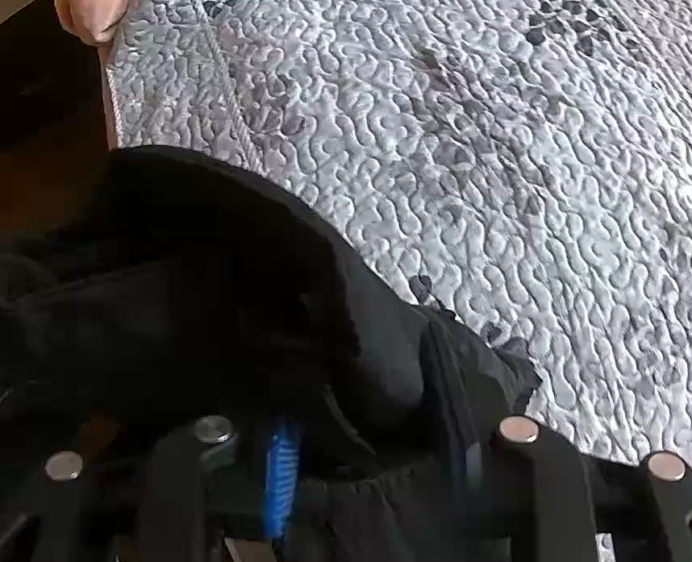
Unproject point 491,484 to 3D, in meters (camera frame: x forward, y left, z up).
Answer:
(0.074, -0.023, -0.034)

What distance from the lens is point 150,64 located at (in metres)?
0.566

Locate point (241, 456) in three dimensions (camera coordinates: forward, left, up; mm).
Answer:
(82, 18, -31)

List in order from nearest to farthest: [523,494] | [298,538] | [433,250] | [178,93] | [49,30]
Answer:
[523,494] → [298,538] → [433,250] → [178,93] → [49,30]

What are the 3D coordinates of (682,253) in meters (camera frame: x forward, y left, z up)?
(0.409, -0.333, 0.017)

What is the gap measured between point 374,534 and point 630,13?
62.8 cm

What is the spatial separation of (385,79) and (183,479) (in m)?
0.493

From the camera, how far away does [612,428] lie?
15.27 inches

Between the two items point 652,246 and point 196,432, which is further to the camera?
point 652,246

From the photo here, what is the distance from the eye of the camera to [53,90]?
100.6cm

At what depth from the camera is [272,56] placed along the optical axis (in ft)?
1.704

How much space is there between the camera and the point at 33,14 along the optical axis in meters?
0.792

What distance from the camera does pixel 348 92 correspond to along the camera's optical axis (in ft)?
1.630

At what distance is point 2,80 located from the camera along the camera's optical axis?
91.4cm

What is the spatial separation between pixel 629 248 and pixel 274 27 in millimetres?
463

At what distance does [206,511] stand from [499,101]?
489 millimetres

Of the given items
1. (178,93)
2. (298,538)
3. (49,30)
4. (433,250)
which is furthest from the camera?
(49,30)

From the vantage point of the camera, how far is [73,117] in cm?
106.2

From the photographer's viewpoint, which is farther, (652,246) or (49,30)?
(49,30)

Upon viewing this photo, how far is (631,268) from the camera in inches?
16.34

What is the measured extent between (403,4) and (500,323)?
0.376 m

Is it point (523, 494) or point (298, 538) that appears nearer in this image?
point (523, 494)

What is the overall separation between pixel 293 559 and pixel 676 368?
0.379m
